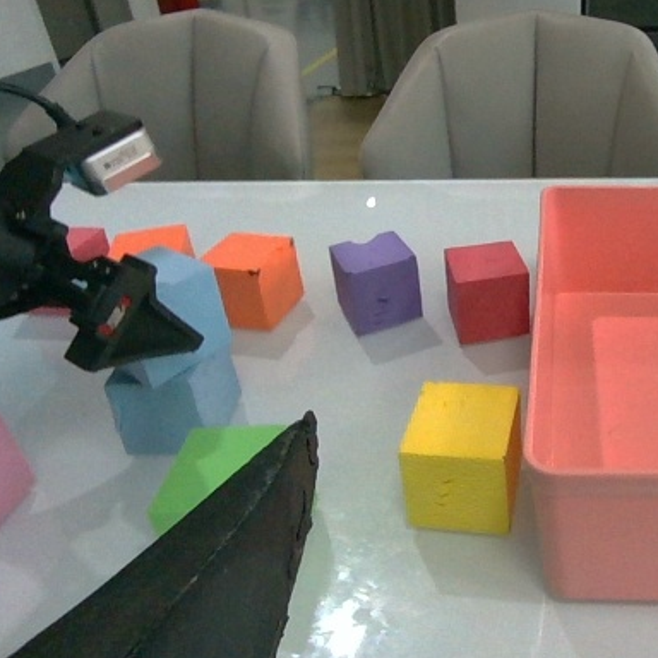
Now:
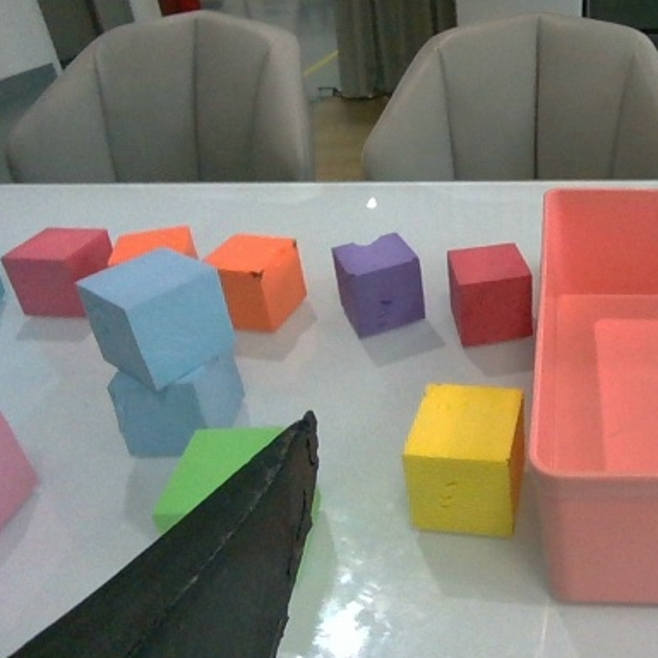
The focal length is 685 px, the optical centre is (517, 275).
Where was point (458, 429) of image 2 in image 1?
[454, 427]
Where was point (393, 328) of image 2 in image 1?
[390, 326]
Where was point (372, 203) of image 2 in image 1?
[371, 201]
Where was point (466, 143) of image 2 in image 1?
[464, 140]
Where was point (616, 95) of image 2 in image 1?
[614, 92]
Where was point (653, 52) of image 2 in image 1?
[652, 50]
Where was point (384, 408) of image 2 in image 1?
[381, 406]
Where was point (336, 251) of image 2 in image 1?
[333, 249]
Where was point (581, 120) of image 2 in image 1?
[580, 118]
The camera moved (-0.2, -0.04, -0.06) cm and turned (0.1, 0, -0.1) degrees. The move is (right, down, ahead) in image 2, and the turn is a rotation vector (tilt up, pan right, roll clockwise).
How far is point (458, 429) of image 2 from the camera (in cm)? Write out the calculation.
Same point in image 1: (454, 427)
Lens distortion: small
With the camera's turn undone = (454, 427) rotated by (-0.1, 0, 0.1) degrees = (454, 428)
Disparity in x = 454 - 458 = -4 px, too small to triangulate
Depth by eye ≈ 38.6 cm
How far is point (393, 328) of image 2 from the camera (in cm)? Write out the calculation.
Same point in image 1: (390, 326)
Lens distortion: small
With the camera's turn undone = (390, 326) rotated by (-0.1, 0, 0.1) degrees = (390, 327)
Disparity in x = 390 - 393 = -3 px, too small to triangulate
Depth by eye ≈ 58.9 cm
